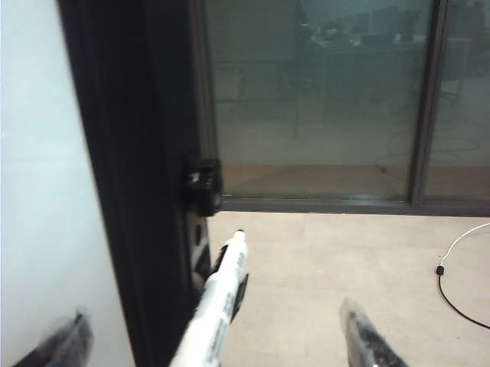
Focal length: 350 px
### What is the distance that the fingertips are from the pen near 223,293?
4.2 cm.

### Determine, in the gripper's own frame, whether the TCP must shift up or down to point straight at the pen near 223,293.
Down.

